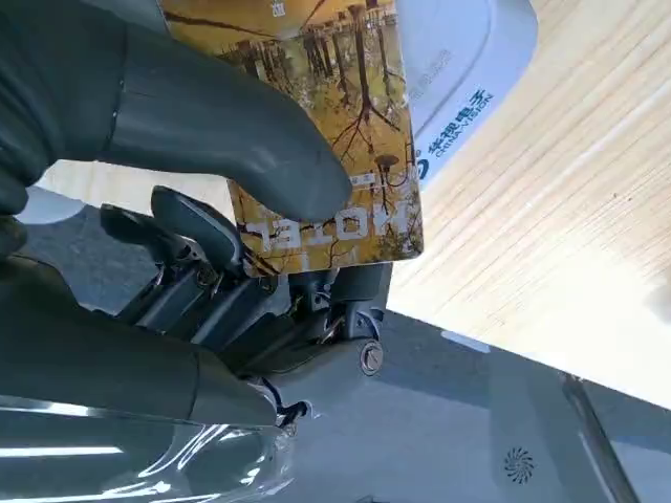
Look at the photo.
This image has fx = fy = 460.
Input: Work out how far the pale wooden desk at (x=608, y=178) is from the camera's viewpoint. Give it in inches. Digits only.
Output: 7.0
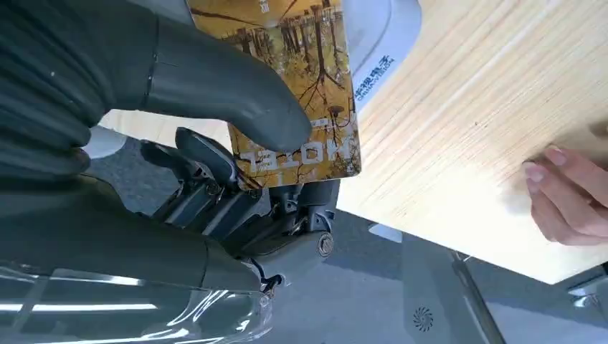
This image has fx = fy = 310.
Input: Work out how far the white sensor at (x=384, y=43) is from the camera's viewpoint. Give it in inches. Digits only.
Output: 5.3
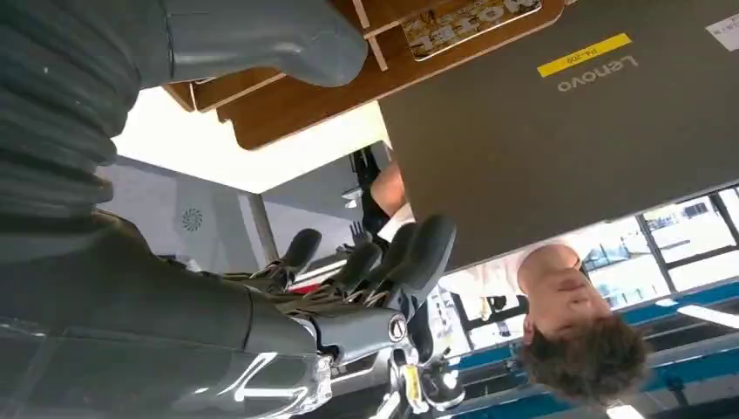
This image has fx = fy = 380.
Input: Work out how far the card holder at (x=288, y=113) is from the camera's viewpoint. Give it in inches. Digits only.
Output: 8.5
